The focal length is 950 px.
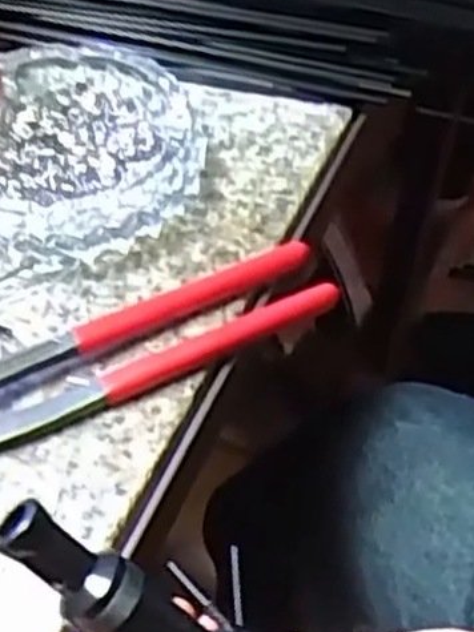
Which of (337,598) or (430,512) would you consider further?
(337,598)

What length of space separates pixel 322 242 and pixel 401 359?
0.228 metres

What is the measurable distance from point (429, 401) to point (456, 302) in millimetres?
892

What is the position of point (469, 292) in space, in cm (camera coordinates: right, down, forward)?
(33.7, -3.3, 143.3)

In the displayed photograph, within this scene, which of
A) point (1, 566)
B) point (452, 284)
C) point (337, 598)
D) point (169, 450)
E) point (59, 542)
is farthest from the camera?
point (452, 284)

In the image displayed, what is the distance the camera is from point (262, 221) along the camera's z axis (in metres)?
0.441

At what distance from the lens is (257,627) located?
572 millimetres

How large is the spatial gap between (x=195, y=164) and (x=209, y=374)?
0.107 m

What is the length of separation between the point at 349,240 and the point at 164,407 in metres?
0.922

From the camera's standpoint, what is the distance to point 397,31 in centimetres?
46.8

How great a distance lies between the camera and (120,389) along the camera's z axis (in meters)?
0.373

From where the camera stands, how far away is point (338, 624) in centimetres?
57.0

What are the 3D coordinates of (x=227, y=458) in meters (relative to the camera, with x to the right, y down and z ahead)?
(-0.013, 0.180, 1.196)

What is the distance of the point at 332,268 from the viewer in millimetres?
1274

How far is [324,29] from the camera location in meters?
0.474

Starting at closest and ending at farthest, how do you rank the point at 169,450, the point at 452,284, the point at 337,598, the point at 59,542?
the point at 59,542, the point at 169,450, the point at 337,598, the point at 452,284

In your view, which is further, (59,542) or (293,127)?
(293,127)

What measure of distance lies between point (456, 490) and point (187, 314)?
188 mm

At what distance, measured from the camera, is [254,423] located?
3.906 feet

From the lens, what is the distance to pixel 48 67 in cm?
47.4

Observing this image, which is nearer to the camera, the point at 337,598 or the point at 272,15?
the point at 272,15

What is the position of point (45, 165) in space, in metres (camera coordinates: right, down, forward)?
(-0.090, -0.071, 0.449)

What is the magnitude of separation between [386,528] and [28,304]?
233 millimetres
